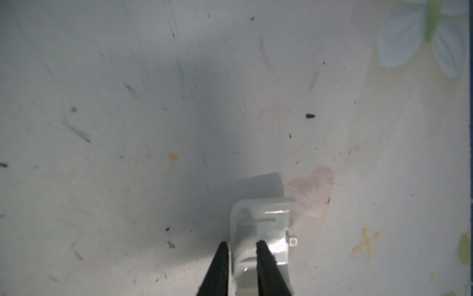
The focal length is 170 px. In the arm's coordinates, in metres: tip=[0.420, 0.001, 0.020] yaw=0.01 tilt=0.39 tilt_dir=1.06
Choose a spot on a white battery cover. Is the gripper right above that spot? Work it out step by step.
White battery cover: pixel (263, 220)
Going straight down, the gripper lands at: (238, 248)
Error right in the image ≈ 0.015 m
Error up in the image ≈ 0.014 m
Image right, in the arm's axes = (cos(yaw), sin(yaw)) = (cos(0.01), sin(0.01)) = (1.000, 0.010)
Image up, in the arm's axes = (-sin(yaw), cos(yaw)) = (-0.010, 1.000)
Move = error right · image right + error up · image up = 0.015 · (1.000, 0.010) + 0.014 · (-0.010, 1.000) = (0.015, 0.014) m
Target = tip + move = (0.420, 0.001) + (0.015, 0.014) = (0.435, 0.015) m
Length of the move = √(0.015² + 0.014²) = 0.021 m
Lined up (within 0.02 m)? 0.021 ≥ 0.02, so no
